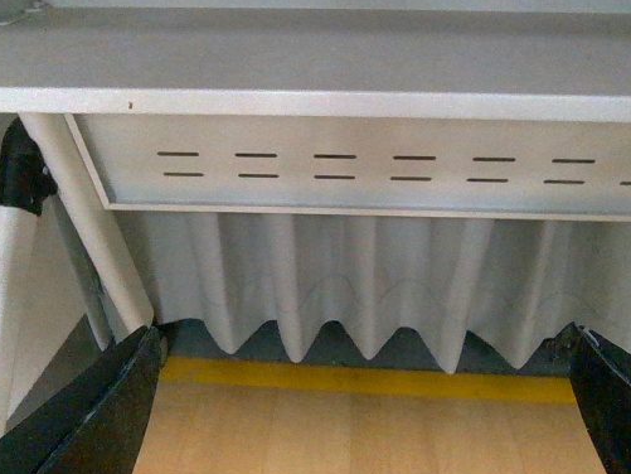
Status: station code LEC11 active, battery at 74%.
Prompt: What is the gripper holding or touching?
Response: Nothing.

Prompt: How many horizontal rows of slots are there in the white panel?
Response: There are two rows of slots.

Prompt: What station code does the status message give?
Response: LEC11

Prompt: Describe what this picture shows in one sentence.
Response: A light grey surface with a slotted white panel below it stands in front of a wavy pale curtain-like sheet, with white legs to the left and a wood-coloured floor underneath.

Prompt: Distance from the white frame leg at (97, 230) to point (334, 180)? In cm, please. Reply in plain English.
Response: Somewhere around 28.1 cm.

